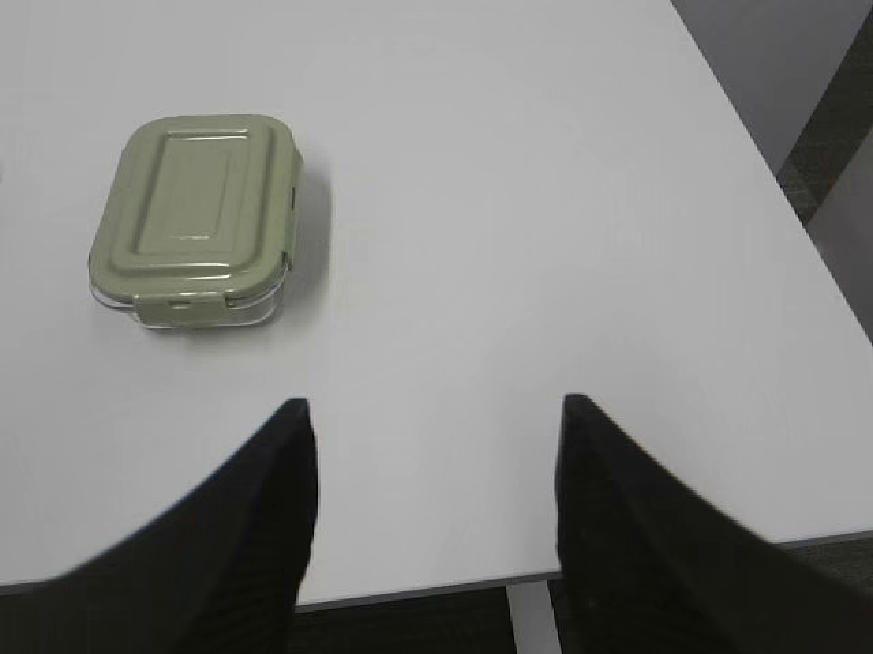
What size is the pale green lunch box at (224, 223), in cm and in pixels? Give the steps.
Real span ~ 10.0 cm
Endpoints: (104, 211), (294, 230)
Apparent span = sqrt((294 - 104)**2 + (230 - 211)**2) = 191 px
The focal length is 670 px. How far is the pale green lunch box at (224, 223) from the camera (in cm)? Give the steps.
Depth = focal length * real span / apparent span = 670 * 10.0 / 191 = 35.1 cm
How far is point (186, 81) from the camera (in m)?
0.517
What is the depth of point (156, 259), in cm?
34.1
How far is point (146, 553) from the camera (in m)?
0.073
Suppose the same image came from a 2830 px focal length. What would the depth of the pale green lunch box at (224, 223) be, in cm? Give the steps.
Depth = focal length * real span / apparent span = 2830 * 10.0 / 191 = 148.2 cm
